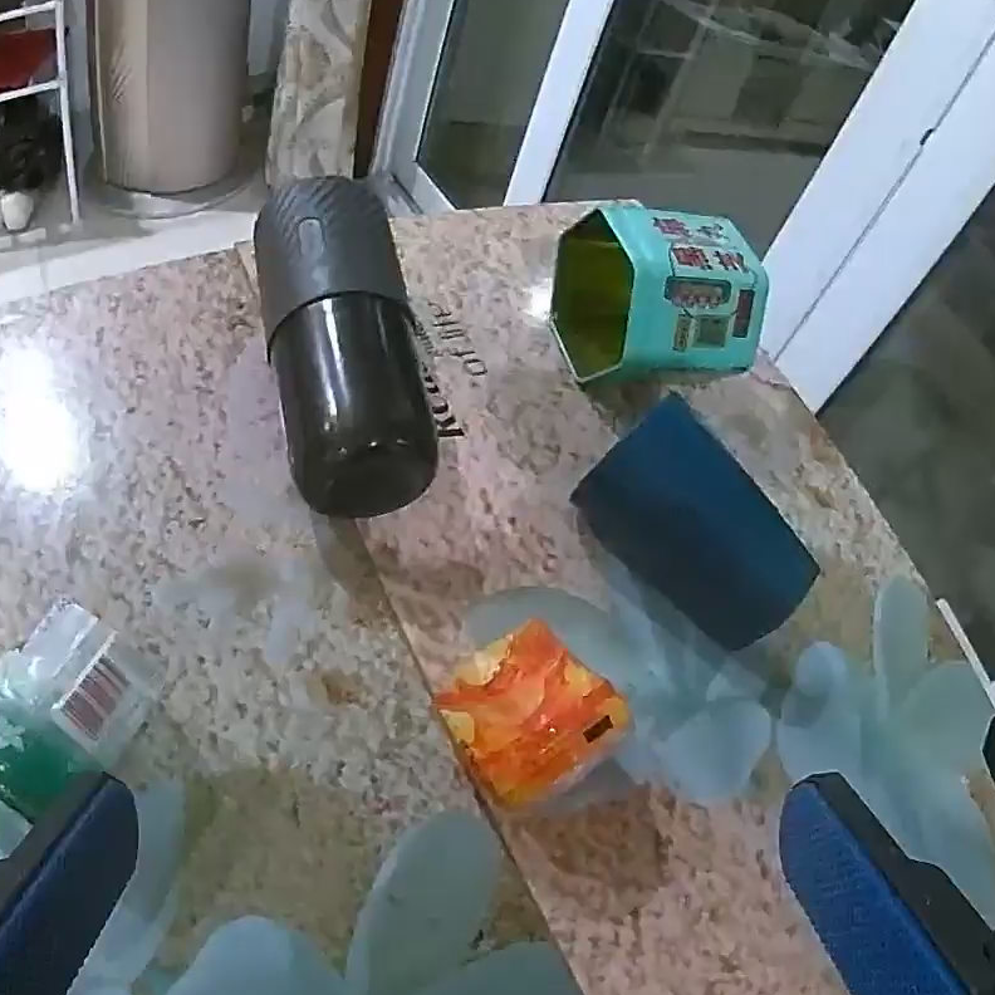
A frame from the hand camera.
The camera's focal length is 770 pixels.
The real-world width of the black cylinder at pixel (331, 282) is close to 0.07 meters.
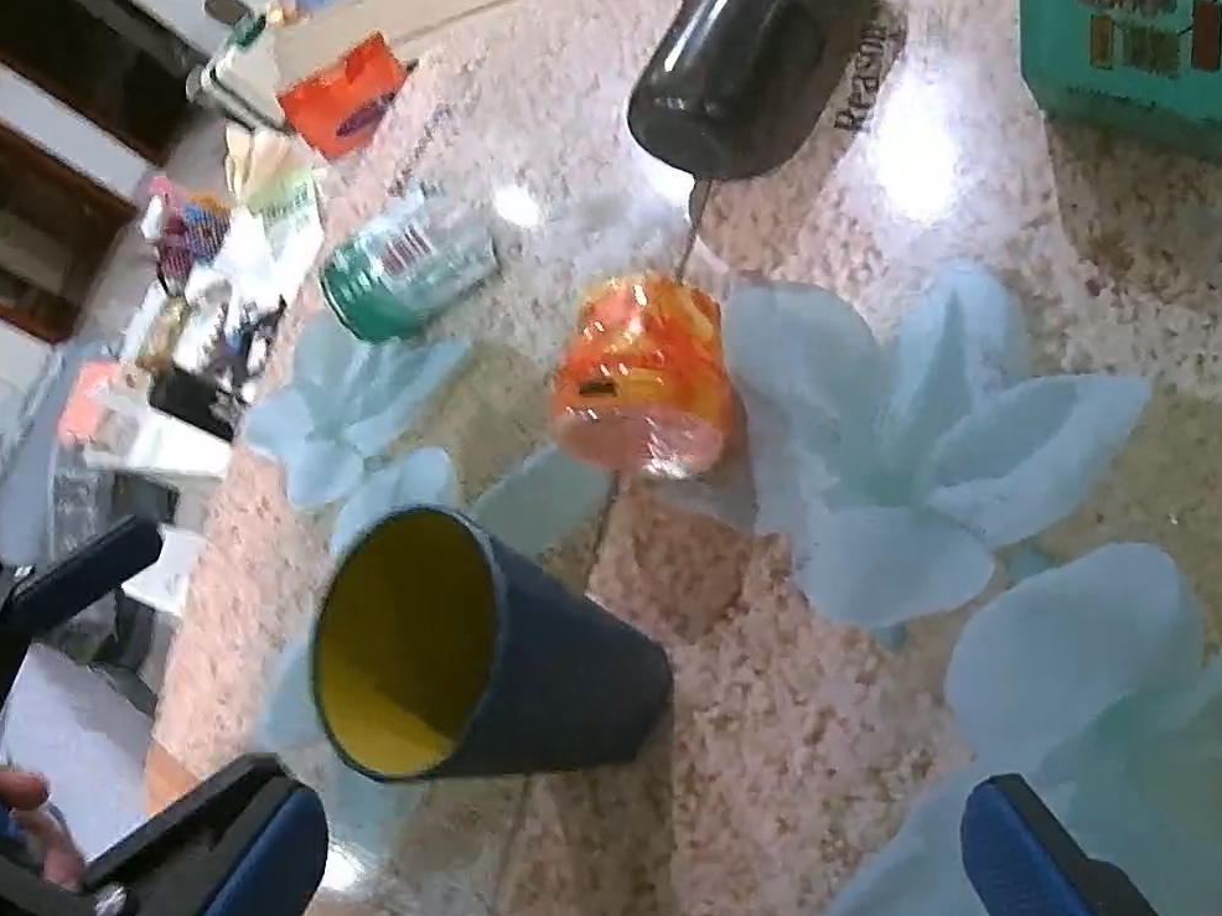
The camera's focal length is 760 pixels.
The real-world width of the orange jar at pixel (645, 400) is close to 0.06 meters.
